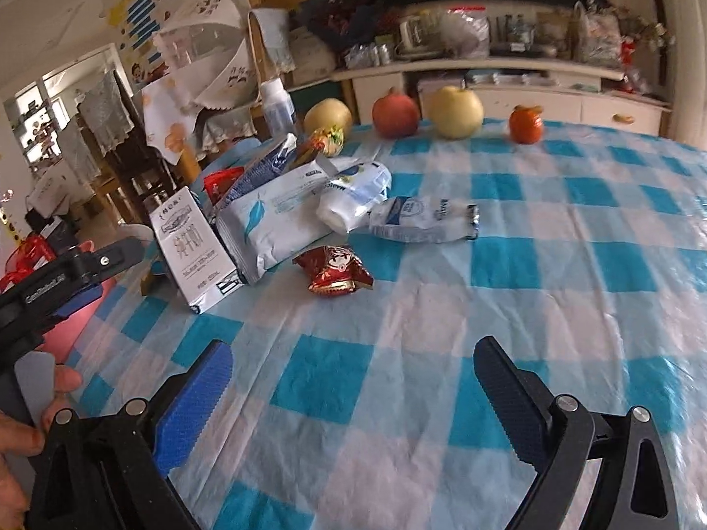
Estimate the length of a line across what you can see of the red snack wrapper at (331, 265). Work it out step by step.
Actual size ≈ 3.7 cm
Edges: (327, 245), (338, 295)
Size in the image = √((338 − 327)² + (295 − 245)²) = 51 px
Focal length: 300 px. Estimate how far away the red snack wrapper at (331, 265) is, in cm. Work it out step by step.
Depth = focal length × actual size / size in the image = 300 × 3.7 / 51 = 21.8 cm
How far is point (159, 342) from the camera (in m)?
0.232
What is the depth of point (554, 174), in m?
0.283
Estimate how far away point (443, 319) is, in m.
0.191
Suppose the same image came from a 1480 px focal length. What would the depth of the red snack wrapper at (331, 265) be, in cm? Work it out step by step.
Depth = focal length × actual size / size in the image = 1480 × 3.7 / 51 = 107.4 cm
